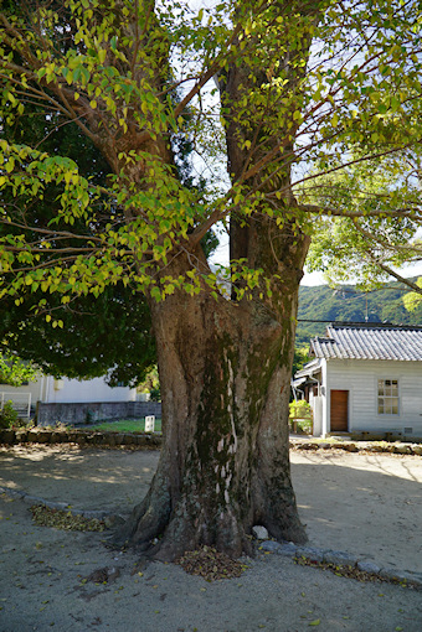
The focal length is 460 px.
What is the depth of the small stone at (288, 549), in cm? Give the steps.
Edge pixels: (277, 549), (297, 549)
True size ~ 21.6 cm
Size in the image = 297 - 277 = 20 px
Distance from the camera = focal length * true size / size in the image = 460 * 21.6 / 20 = 496.8 cm
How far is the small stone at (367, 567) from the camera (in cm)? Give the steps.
Edge pixels: (357, 562), (379, 570)
True size ~ 24.0 cm
Size in the image = sqrt((379 - 357)**2 + (570 - 562)**2) = 23 px
Distance from the camera = focal length * true size / size in the image = 460 * 24.0 / 23 = 480.0 cm
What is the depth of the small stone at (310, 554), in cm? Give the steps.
Edge pixels: (295, 550), (323, 556)
True size ~ 30.2 cm
Size in the image = sqrt((323 - 295)**2 + (556 - 550)**2) = 29 px
Distance from the camera = focal length * true size / size in the image = 460 * 30.2 / 29 = 479.0 cm
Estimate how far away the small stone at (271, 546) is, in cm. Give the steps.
Edge pixels: (259, 544), (280, 547)
True size ~ 23.6 cm
Size in the image = sqrt((280 - 259)**2 + (547 - 544)**2) = 21 px
Distance from the camera = focal length * true size / size in the image = 460 * 23.6 / 21 = 517.0 cm
